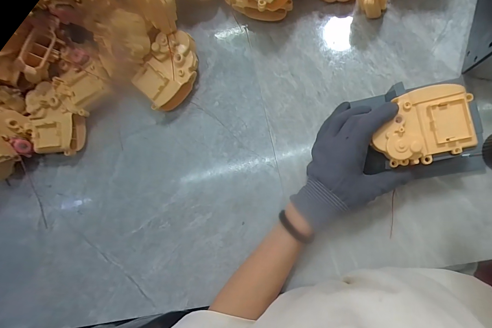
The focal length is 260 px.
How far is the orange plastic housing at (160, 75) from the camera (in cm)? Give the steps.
Edges: (191, 37), (151, 108)
Physical span ≈ 11.1 cm
Span in the image = √((191 − 151)² + (108 − 37)²) = 81 px
Distance = focal length × physical span / span in the image = 260 × 11.1 / 81 = 35.6 cm
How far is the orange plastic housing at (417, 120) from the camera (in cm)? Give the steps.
Edges: (371, 140), (477, 140)
Physical span ≈ 10.9 cm
Span in the image = 477 − 371 = 106 px
Distance = focal length × physical span / span in the image = 260 × 10.9 / 106 = 26.7 cm
